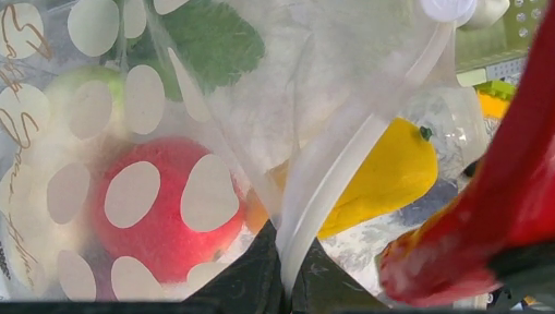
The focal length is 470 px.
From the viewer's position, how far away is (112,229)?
0.756ft

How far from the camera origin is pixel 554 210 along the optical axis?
87 millimetres

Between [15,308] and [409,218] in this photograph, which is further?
[409,218]

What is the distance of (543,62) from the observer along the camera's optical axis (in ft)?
0.252

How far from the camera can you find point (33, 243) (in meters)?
0.268

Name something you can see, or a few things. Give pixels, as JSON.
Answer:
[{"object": "white zipper", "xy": [344, 171]}]

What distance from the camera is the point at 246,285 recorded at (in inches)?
3.54

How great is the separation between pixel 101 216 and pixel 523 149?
205 mm

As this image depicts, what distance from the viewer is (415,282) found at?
12.9 cm

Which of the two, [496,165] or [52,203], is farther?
[52,203]

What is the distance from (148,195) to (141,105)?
4.5cm

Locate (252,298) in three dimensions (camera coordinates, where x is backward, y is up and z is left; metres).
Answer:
(-0.083, -0.025, 0.004)

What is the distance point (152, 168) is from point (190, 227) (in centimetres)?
3.5

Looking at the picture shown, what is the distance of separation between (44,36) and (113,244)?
13.5 cm

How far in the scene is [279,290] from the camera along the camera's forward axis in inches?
3.68

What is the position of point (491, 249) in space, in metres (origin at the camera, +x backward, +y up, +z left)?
(-0.097, -0.020, -0.046)

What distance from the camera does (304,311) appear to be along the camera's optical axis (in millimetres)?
76

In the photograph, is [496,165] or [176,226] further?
[176,226]
